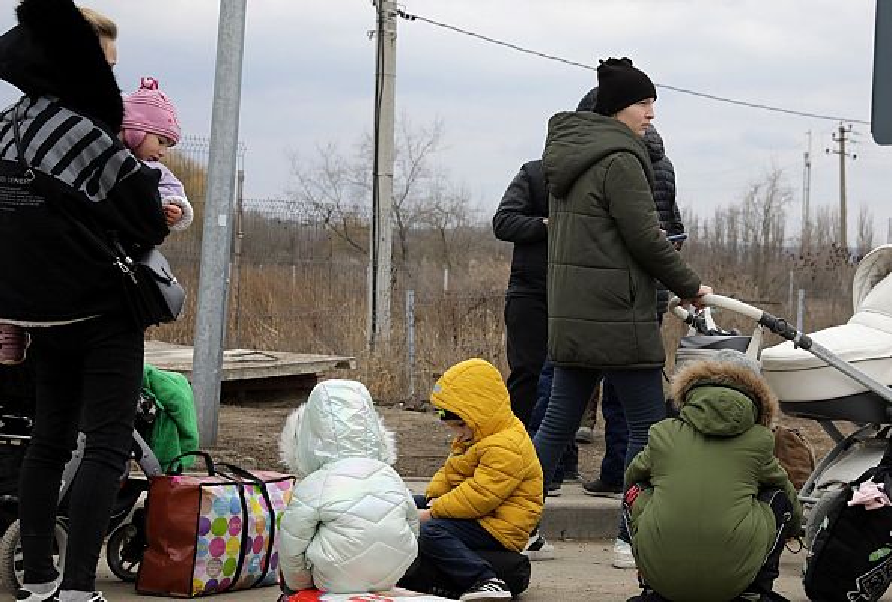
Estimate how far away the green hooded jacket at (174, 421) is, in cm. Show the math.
Edges: (152, 365), (164, 467)
True size ≈ 38.9 cm
Size in pixels = √((164 − 152)² + (467 − 365)²) = 103 px
Focal length ≈ 1430 px
Depth = focal length × true size / size in pixels = 1430 × 38.9 / 103 = 540.1 cm
